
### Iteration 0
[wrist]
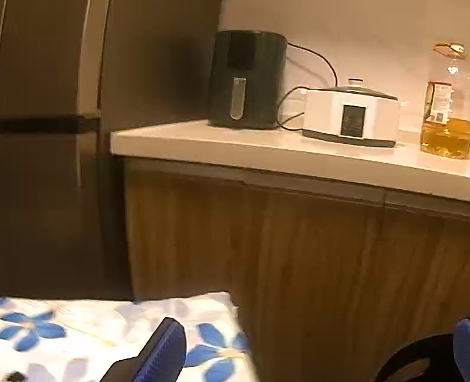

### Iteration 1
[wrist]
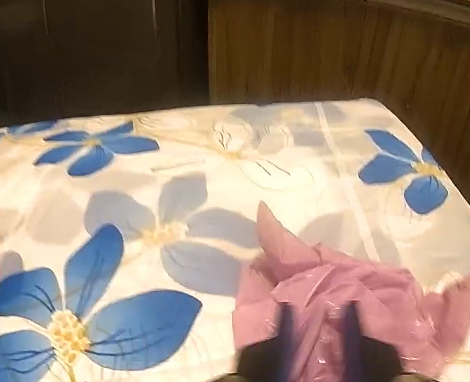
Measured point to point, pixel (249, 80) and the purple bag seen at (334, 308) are 68.3 cm apart.
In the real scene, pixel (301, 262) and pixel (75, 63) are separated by 81.0 cm, point to point.
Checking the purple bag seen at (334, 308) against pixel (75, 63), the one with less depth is the purple bag seen at (334, 308).
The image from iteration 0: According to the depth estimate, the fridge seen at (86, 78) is 73.4 cm from the camera.
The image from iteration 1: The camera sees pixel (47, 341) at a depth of 12.2 cm.
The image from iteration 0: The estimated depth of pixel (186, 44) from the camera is 109.5 cm.
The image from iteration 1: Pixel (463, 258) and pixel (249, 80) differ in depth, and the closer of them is pixel (463, 258).
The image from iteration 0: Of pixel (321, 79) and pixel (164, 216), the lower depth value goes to pixel (164, 216).
